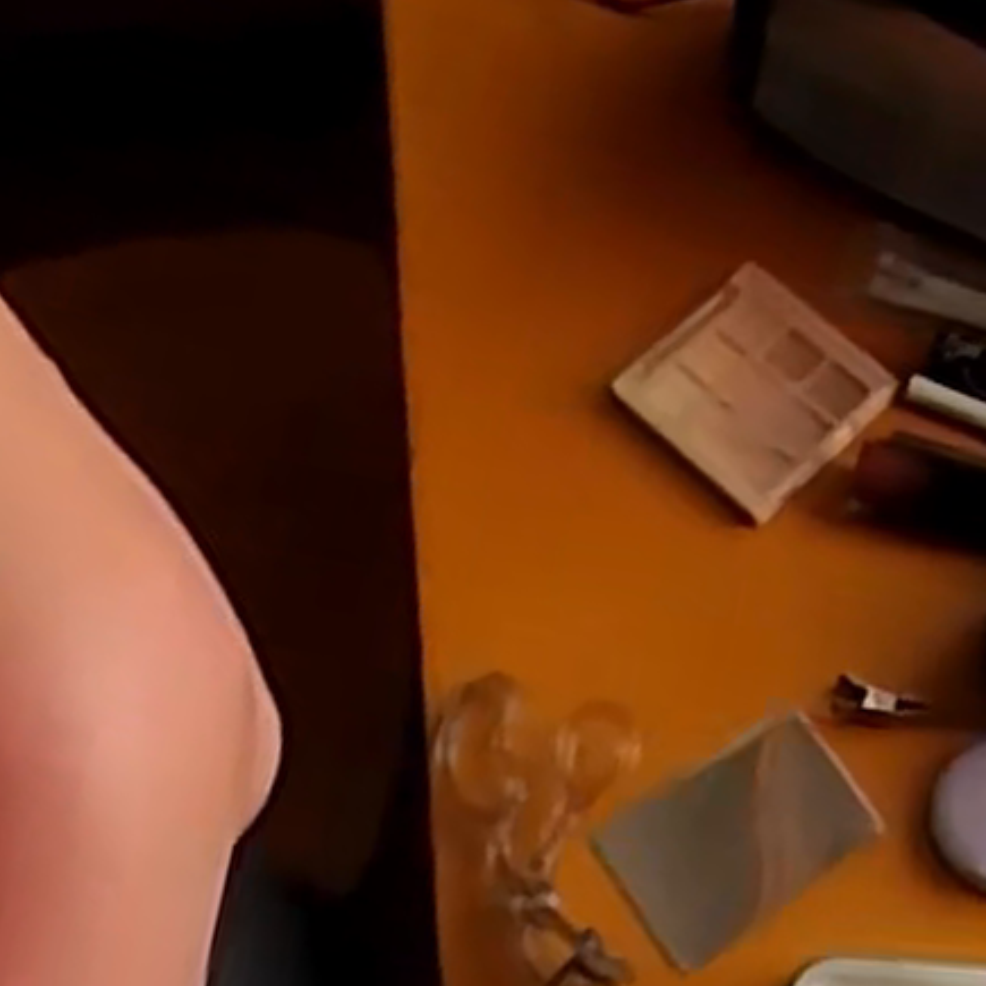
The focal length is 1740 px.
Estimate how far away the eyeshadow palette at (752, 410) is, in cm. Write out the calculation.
Edges: (681, 320), (833, 460)
True span ~ 7.1 cm
Apparent span = sqrt((833 - 681)**2 + (460 - 320)**2) = 207 px
Distance = focal length * true span / apparent span = 1740 * 7.1 / 207 = 59.7 cm
